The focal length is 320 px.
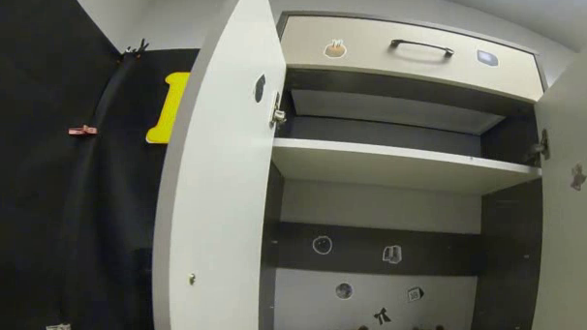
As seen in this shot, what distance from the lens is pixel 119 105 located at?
96.8 cm

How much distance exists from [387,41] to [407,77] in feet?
0.30

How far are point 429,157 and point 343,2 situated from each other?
47.80 inches

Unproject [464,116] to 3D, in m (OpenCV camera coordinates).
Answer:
(0.363, -0.136, 0.599)

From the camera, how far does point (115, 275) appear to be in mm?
789

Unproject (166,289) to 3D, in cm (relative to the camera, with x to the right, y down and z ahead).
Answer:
(-9.2, 9.0, 18.5)

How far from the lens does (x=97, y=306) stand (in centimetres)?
74.5

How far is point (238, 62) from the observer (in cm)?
29.7

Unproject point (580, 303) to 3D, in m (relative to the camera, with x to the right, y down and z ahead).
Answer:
(0.363, 0.184, 0.228)

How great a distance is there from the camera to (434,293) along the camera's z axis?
61.2cm

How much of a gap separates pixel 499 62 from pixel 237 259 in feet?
1.92

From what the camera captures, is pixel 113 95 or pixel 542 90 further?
pixel 113 95

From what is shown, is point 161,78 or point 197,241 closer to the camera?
point 197,241

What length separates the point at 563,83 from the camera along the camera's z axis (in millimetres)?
338

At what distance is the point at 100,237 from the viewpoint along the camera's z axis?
820mm

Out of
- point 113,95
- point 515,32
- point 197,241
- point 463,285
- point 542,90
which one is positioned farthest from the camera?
point 515,32

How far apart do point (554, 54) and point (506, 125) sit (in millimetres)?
1304

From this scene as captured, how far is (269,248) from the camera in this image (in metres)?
0.61

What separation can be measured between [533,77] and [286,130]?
0.53m

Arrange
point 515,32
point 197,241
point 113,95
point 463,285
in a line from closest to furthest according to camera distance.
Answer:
point 197,241 < point 463,285 < point 113,95 < point 515,32

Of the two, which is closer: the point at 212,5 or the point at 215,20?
the point at 215,20

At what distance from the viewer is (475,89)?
46.7 centimetres

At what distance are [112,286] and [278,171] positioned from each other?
2.192ft
